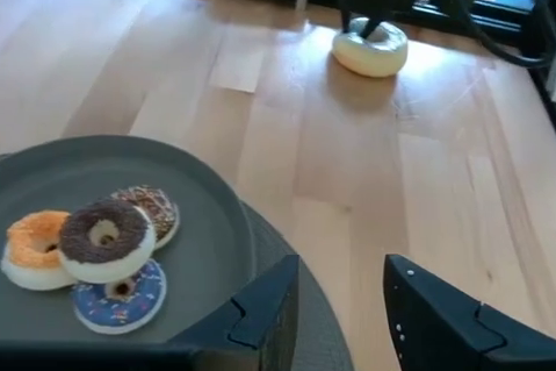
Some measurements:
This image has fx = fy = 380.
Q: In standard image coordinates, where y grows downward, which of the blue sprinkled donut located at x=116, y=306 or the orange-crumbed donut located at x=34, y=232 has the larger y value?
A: The blue sprinkled donut.
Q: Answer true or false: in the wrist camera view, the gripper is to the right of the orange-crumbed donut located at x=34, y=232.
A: True.
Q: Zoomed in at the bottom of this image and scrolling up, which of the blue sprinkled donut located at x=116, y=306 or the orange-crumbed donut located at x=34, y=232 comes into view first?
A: The blue sprinkled donut.
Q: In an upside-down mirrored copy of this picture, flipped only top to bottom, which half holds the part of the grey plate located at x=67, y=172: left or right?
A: Left.
